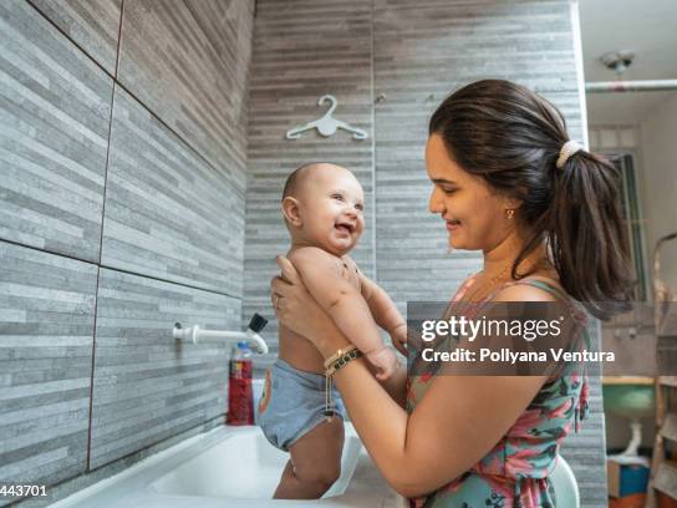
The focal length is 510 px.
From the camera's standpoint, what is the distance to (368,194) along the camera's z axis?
1.74 metres

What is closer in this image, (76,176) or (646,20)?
(76,176)

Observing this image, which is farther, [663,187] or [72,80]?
[663,187]

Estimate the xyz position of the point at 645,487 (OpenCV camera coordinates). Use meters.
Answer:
(1.66, 1.26, 2.78)

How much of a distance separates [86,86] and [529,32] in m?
1.52

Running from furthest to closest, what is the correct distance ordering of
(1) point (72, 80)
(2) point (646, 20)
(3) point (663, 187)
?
(3) point (663, 187) → (2) point (646, 20) → (1) point (72, 80)

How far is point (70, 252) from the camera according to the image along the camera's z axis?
83 cm

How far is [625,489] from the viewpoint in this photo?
2.77 metres

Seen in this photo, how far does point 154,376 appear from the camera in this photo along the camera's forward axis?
1.12 m

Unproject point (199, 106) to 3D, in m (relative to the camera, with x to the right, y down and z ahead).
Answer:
(-0.37, -0.39, 1.37)

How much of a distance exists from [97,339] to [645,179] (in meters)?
3.61

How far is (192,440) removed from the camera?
52.0 inches

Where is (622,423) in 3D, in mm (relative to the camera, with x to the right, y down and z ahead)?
(1896, 1133, 3422)

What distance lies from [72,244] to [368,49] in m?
1.35

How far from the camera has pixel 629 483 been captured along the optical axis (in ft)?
9.14

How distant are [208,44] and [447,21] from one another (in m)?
0.88

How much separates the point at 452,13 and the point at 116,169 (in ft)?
4.58

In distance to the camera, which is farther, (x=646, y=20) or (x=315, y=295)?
(x=646, y=20)

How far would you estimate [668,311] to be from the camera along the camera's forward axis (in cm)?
293

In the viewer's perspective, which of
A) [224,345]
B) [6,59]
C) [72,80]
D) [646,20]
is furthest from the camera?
[646,20]

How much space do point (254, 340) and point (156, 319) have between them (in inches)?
11.2

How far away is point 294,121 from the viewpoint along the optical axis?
1825 mm

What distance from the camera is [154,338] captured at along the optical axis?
3.67 feet
